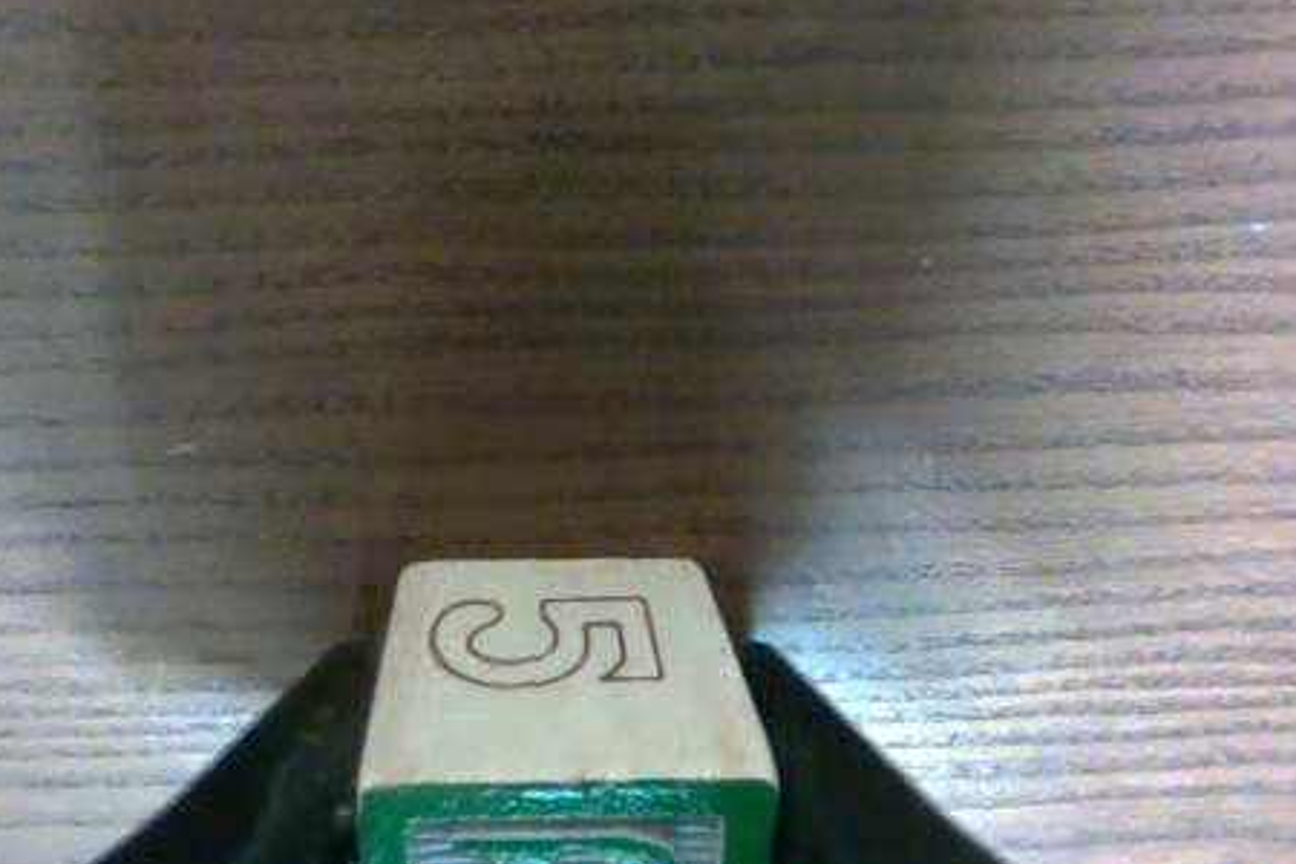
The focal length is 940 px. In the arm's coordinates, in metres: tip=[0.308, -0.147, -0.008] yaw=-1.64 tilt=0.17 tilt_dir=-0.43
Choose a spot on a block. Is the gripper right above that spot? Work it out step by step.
Block: at (565, 741)
Spot straight below the gripper: (532, 683)
Gap right in the picture: about 0.001 m
Gap up in the picture: about 0.013 m (measured in the arm's xy plane; from this camera angle, the point appears below the landing spot)
Picture right, in the arm's axes = (cos(yaw), sin(yaw)) = (cos(-1.64), sin(-1.64)) = (-0.069, -0.998)
Picture up, in the arm's axes = (-sin(yaw), cos(yaw)) = (0.998, -0.069)
Move = gap right * picture right + gap up * picture up = 0.001 * (-0.069, -0.998) + 0.013 * (0.998, -0.069) = (0.013, -0.002) m
Goal = tip + move = (0.308, -0.147) + (0.013, -0.002) = (0.321, -0.149) m
Distance to move = sqrt(0.013^2 + (-0.002)^2) = 0.013 m
Lined up (within 0.02 m)? 0.013 < 0.02, so yes
